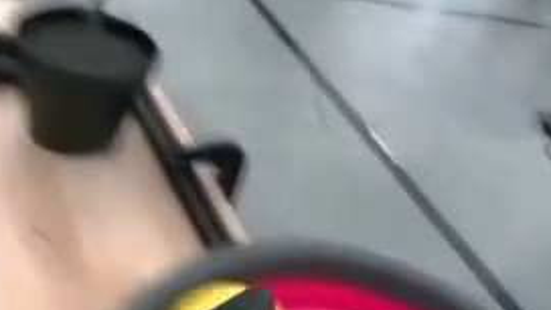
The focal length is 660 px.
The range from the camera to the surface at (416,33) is 3.70 metres.
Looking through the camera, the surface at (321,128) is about 2.56 metres away.
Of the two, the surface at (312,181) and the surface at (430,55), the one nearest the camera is the surface at (312,181).
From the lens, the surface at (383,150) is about 2.55 metres away.
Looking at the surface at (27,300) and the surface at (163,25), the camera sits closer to the surface at (27,300).
